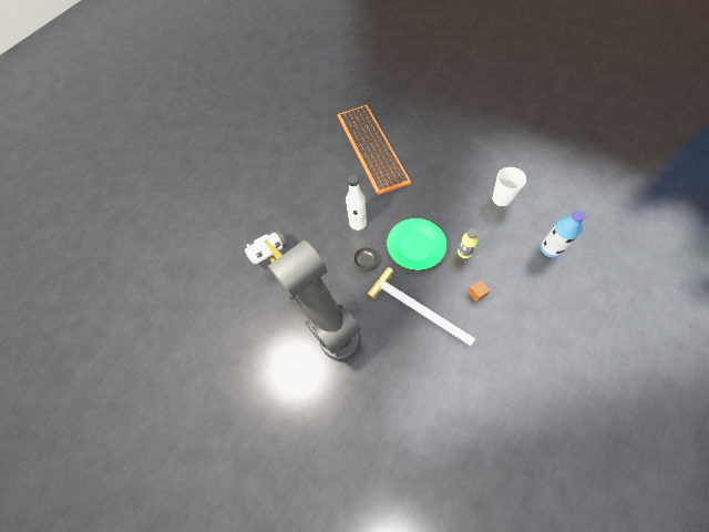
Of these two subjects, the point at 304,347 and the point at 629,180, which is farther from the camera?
the point at 629,180

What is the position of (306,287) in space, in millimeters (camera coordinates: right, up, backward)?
(-109, -49, -839)

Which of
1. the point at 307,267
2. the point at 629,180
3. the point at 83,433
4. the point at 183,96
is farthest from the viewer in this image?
the point at 183,96

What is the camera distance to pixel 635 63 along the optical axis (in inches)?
60.41

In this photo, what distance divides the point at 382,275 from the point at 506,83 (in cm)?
102.6

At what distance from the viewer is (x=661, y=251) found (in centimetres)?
115.8

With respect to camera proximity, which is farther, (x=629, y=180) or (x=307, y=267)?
(x=629, y=180)

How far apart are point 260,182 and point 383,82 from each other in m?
0.701

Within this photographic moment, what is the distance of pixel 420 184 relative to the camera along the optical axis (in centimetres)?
133.7

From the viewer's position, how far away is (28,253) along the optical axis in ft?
4.339

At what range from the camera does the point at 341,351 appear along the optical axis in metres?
1.052

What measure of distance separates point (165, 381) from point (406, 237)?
859 millimetres

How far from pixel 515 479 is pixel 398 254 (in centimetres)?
68.5

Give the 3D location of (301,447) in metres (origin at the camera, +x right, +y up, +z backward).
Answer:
(-0.140, -0.481, -0.982)

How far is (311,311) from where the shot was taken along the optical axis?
90.1cm

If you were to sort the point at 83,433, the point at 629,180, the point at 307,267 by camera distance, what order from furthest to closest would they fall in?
the point at 629,180 → the point at 83,433 → the point at 307,267

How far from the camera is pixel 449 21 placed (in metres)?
1.746

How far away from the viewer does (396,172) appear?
1.348m

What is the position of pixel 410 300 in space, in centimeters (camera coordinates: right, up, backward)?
(16.9, -10.5, -111.6)

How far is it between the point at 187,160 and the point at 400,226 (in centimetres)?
89.4

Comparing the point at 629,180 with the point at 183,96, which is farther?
the point at 183,96

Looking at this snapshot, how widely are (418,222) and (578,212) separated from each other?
0.463 metres

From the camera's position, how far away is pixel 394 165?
4.470ft
